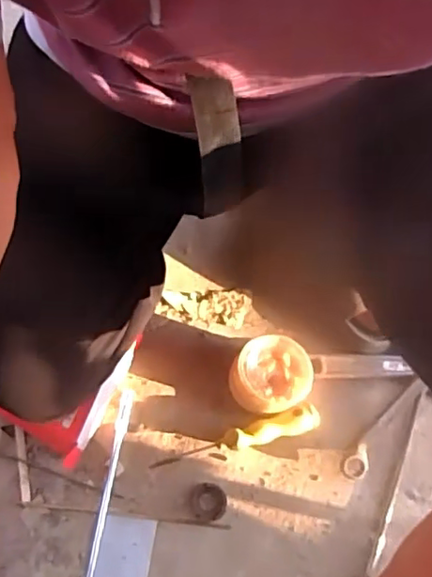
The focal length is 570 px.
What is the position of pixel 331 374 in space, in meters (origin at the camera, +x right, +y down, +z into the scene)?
(0.134, 0.104, 0.747)

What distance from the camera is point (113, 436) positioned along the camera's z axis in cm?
68.4

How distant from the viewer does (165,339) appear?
2.417 feet

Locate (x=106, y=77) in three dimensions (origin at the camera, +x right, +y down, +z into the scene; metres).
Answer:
(-0.089, -0.169, 0.438)

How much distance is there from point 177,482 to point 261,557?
0.393ft

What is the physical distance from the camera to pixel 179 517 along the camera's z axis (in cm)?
67.0

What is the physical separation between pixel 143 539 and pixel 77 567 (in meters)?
0.081

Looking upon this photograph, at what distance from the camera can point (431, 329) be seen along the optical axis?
0.472 meters

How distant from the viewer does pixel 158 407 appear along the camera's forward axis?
71.1cm

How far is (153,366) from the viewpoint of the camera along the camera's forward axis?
0.722 metres

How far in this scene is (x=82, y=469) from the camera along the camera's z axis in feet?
2.204

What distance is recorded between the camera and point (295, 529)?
687mm

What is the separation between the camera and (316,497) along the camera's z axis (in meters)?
0.705

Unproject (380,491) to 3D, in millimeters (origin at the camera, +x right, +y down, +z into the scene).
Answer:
(180, 231, 714)
